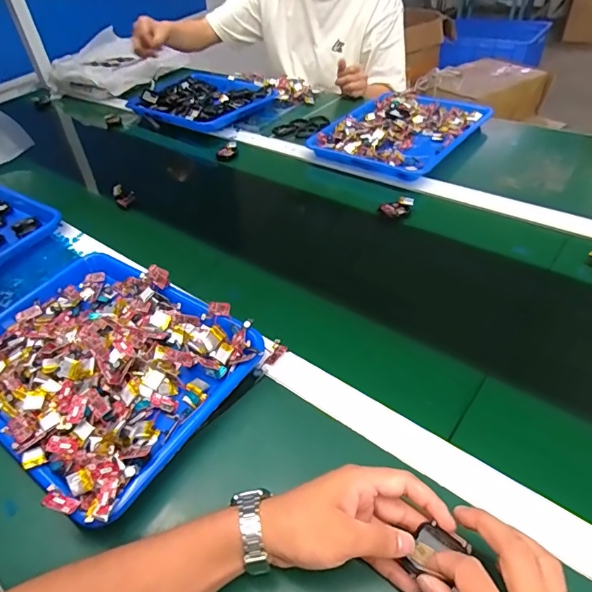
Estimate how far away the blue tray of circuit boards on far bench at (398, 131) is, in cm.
86.6
